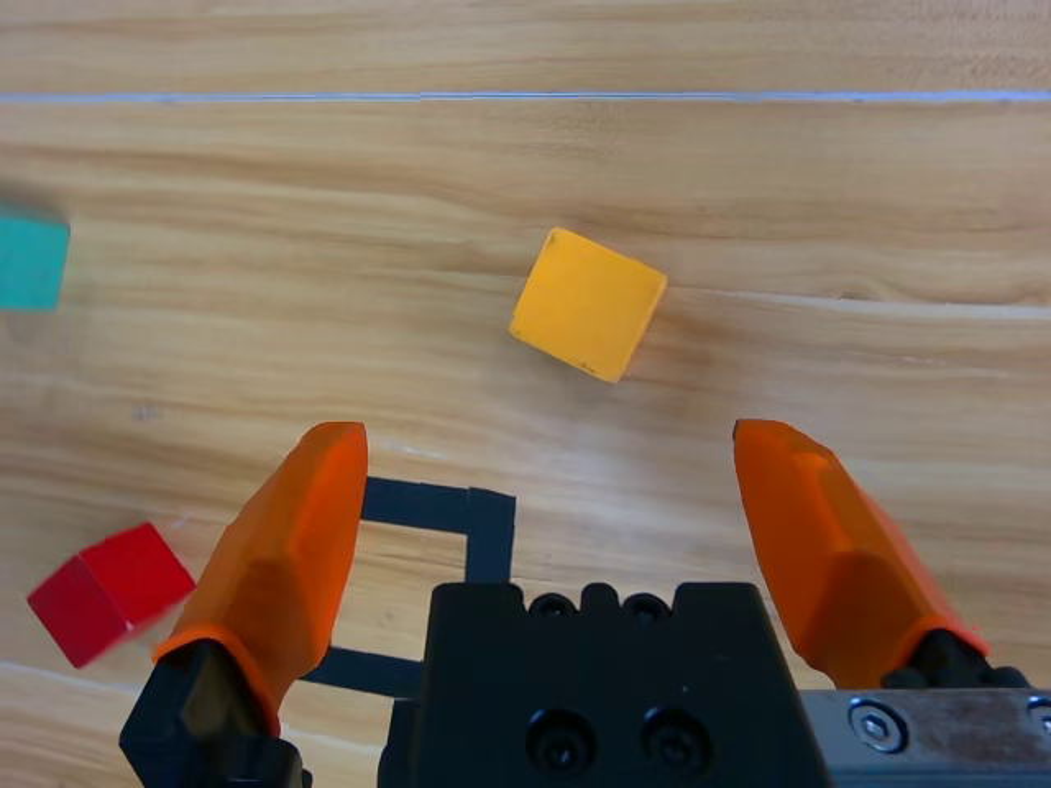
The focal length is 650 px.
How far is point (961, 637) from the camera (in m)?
0.09
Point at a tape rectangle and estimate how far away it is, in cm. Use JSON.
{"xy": [490, 527], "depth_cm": 26.7}
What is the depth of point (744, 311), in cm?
23.2
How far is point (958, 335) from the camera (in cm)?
21.8
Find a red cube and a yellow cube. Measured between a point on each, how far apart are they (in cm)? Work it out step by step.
Red cube: pixel (110, 591), depth ≈ 27.0 cm
Yellow cube: pixel (588, 304), depth ≈ 20.5 cm
Offset in the image plane ≈ 22.5 cm
Depth offset = 27.0 − 20.5 = 6.5 cm
Straight-line distance = √(offset in the image plane² + depth offset²) = √(22.5² + 6.5²) = 23.4 cm
